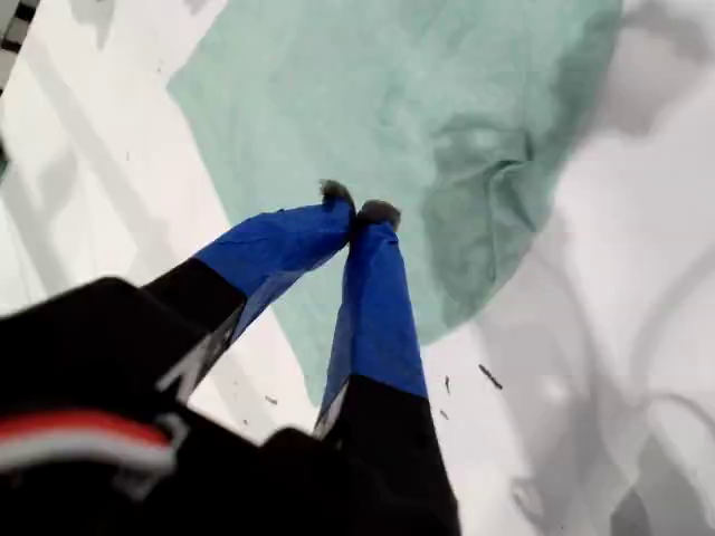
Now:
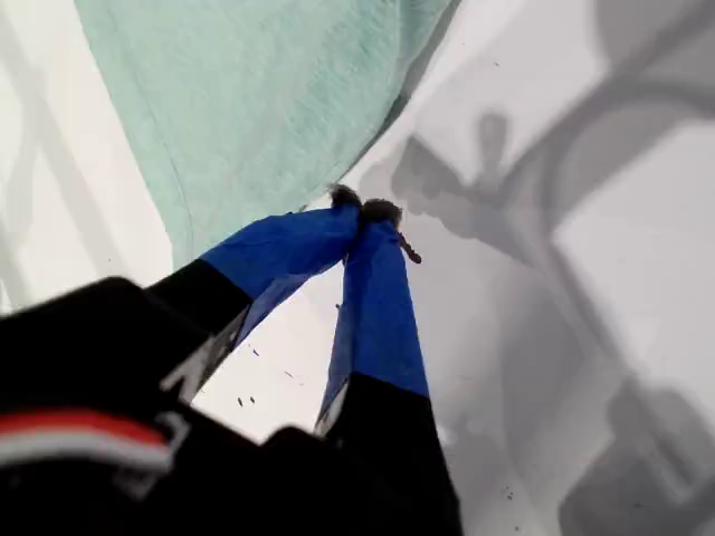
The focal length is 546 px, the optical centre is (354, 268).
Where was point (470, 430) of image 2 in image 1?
[550, 495]
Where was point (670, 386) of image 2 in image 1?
[689, 470]
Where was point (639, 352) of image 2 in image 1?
[671, 448]
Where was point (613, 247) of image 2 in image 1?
[658, 383]
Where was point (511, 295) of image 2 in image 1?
[588, 405]
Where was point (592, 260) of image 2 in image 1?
[644, 390]
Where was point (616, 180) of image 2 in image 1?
[661, 345]
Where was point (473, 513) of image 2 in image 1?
out of view
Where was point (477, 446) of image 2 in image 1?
[554, 506]
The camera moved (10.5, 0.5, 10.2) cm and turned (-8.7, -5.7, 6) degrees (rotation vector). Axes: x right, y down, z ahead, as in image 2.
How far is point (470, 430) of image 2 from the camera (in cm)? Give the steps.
In image 1: (550, 495)
Lens distortion: small
Corrected for the turn = (550, 495) rotated by (8.7, 5.7, -6) degrees = (621, 386)
Disparity in x = 621 − 470 = 151 px
Pixels from centre = 621 − 354 = 267 px
Depth = (focal length × move right − pixels from centre × move ahead) / disparity = (546 × 10.5 − 267 × 10.2) / 151 = (5733 − 2723.4) / 151 = 3009.6 / 151 = 19.9 cm
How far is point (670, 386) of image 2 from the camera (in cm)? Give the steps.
In image 1: (689, 470)
Lens distortion: small
Corrected for the turn = (689, 470) rotated by (8.7, 5.7, -6) degrees = (769, 351)
Disparity in x = 769 − 670 = 99 px
Pixels from centre = 769 − 354 = 415 px
Depth = (focal length × move right − pixels from centre × move ahead) / disparity = (546 × 10.5 − 415 × 10.2) / 99 = (5733 − 4233) / 99 = 1500 / 99 = 15.2 cm
